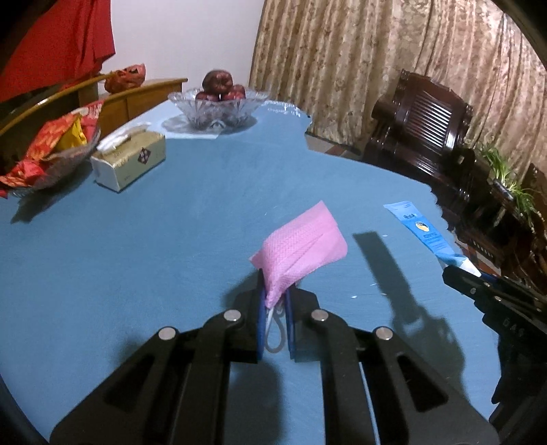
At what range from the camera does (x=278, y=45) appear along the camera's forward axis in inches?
63.64

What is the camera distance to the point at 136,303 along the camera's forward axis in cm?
15.4

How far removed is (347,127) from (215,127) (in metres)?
1.79

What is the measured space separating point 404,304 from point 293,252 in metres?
0.17

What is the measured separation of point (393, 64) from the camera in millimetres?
1211

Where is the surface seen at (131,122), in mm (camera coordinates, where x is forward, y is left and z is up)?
(501, 464, 330)

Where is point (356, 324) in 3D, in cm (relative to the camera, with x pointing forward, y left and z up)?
(17.1, -7.5, -9.3)

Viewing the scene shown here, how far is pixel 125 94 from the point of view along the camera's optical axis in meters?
0.71

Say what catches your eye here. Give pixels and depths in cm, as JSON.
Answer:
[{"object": "counter", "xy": [137, 246], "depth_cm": 19.8}, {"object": "pink face mask", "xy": [301, 246], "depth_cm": 12.0}, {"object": "tube", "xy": [424, 233], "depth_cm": 17.4}]

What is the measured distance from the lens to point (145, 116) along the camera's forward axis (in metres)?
0.54

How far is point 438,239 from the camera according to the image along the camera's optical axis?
169 millimetres

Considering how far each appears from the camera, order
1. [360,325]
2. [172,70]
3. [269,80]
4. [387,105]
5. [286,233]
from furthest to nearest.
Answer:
1. [269,80]
2. [172,70]
3. [387,105]
4. [360,325]
5. [286,233]

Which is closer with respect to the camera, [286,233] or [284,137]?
[286,233]

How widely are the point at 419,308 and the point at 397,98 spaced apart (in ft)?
5.68

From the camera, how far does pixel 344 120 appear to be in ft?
5.97

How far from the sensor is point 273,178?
1.063ft

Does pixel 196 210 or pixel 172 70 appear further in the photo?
pixel 172 70

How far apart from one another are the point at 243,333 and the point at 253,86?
2.57 metres
